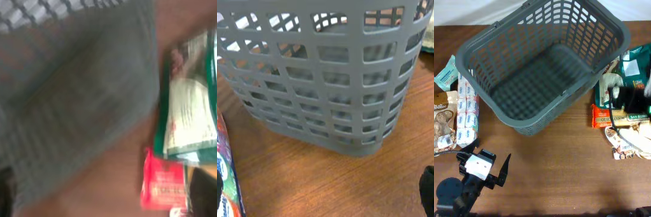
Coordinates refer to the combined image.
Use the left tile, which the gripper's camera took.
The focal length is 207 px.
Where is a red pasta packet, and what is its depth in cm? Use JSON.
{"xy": [162, 185], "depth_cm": 30.6}
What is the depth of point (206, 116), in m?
0.258
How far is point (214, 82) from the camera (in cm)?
26.6
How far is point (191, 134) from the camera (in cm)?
27.3
